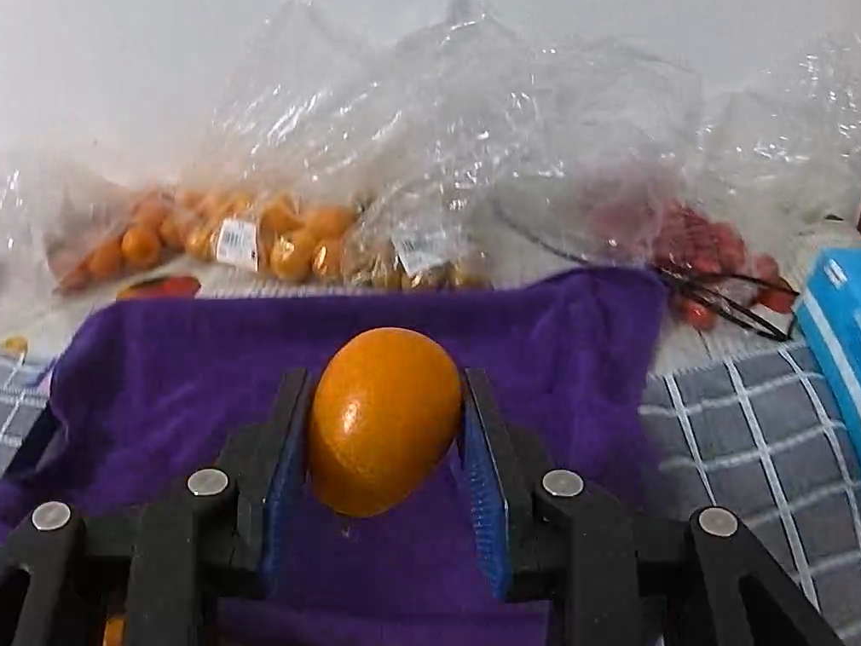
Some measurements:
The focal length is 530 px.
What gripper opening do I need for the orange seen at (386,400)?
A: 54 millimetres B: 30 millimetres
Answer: B
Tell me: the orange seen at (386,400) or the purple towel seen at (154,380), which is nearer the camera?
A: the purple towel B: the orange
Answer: B
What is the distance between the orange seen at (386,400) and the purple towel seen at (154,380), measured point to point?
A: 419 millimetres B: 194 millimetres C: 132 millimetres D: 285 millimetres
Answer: D
